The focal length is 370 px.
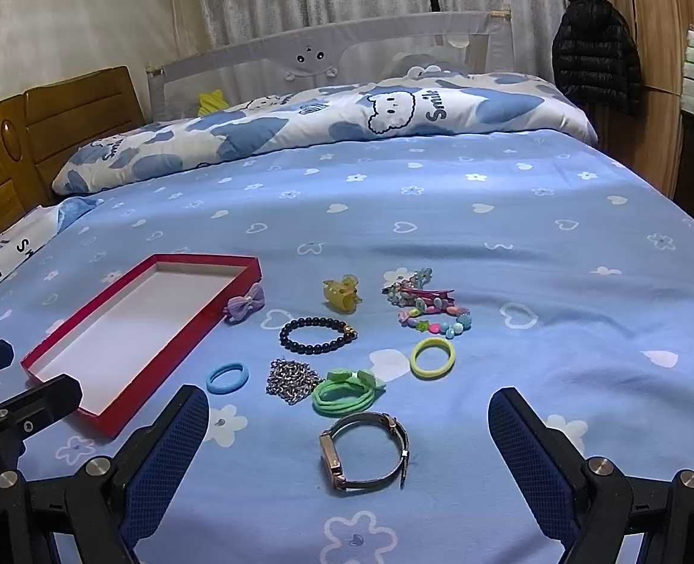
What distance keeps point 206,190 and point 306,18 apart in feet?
5.916

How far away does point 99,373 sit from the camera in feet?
1.091

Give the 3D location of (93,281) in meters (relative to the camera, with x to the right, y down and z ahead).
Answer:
(-0.462, -0.002, 0.557)

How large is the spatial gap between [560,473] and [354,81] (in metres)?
1.796

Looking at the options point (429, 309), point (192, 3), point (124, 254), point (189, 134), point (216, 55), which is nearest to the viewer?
point (429, 309)

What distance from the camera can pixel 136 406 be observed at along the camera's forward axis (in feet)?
0.920

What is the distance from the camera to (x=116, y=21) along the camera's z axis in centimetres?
143.7

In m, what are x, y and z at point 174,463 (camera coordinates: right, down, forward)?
(-0.047, 0.049, 0.083)

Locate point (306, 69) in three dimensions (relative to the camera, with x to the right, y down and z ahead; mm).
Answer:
(-193, -1020, 1554)

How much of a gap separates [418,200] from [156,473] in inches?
23.59

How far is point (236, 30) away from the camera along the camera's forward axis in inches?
79.80

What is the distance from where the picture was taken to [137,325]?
1.349 ft

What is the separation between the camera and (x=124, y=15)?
1.482 meters

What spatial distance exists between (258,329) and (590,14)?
2245 millimetres

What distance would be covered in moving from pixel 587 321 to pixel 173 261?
1.811ft

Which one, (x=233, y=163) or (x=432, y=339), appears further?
(x=233, y=163)

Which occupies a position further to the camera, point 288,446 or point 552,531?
point 288,446

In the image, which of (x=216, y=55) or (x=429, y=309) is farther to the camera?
(x=216, y=55)

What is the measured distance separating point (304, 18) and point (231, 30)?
53.3 cm

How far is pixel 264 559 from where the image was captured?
164 mm

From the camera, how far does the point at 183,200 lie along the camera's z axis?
0.843 metres

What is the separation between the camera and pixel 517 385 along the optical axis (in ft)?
0.824

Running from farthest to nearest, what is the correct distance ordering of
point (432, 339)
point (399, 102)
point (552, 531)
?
point (399, 102) > point (432, 339) > point (552, 531)
